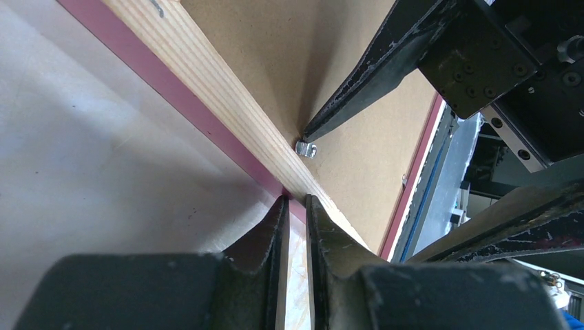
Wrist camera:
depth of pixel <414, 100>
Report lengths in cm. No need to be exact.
That's 30 centimeters.
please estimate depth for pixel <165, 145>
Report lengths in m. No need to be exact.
Looks like 0.10 meters.
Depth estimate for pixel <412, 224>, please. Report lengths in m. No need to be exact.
About 0.48 meters from the camera.
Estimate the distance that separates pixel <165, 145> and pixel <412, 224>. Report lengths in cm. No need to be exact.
That's roughly 46 centimeters.
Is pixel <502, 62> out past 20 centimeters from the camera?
no
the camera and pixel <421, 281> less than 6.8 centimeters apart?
yes
